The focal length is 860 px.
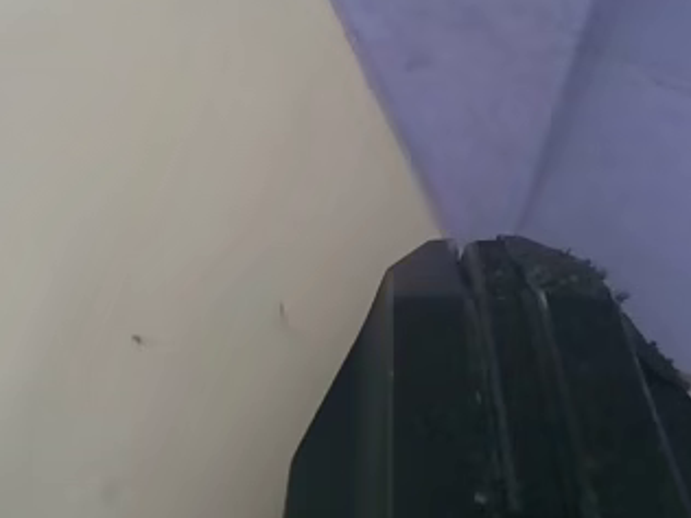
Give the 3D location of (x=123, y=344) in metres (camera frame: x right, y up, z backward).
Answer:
(-0.025, -0.009, -0.100)

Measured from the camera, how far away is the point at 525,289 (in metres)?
0.072

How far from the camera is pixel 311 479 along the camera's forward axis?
6.6 centimetres

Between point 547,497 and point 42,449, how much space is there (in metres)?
0.059

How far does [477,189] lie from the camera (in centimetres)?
9.7

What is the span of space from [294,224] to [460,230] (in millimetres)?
22

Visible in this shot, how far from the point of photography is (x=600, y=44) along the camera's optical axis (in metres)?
0.101

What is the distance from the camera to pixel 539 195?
0.096 metres

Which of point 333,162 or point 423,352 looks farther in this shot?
point 333,162

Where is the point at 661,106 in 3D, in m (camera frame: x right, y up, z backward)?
(0.037, 0.018, -0.098)

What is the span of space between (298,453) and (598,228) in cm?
4.5

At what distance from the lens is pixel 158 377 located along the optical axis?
98mm

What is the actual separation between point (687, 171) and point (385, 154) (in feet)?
0.121

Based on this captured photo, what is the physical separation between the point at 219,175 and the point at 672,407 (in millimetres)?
64

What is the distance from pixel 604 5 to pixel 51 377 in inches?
3.07

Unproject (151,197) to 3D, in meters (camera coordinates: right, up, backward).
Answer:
(-0.024, 0.008, -0.109)

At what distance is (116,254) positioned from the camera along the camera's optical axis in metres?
0.105

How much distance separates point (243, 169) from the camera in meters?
0.110

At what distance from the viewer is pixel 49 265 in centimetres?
10.5

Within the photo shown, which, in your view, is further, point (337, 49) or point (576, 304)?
point (337, 49)
